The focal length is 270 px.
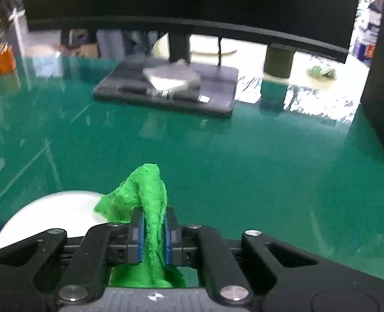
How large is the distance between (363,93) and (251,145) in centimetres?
29.9

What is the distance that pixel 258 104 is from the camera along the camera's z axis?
433 mm

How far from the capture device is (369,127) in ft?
1.334

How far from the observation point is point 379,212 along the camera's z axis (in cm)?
26.6

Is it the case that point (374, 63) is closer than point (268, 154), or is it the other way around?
point (268, 154)

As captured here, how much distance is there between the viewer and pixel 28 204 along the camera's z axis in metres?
0.252

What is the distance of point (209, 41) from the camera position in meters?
0.787

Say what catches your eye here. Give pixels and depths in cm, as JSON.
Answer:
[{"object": "green cloth", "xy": [146, 193], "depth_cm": 14.1}]

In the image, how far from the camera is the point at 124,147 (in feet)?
1.090

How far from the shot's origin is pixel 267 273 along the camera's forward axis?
0.070 meters

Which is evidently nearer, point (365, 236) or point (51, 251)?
point (51, 251)

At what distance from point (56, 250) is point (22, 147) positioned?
312 mm

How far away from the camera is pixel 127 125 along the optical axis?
36.9cm

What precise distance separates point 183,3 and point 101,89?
191 mm

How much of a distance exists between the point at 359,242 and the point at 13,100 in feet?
1.880

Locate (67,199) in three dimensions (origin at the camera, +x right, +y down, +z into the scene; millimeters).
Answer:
(-82, 29, 167)

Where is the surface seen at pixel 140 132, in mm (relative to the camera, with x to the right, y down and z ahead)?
(-68, -30, 356)

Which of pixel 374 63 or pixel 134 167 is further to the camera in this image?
pixel 374 63
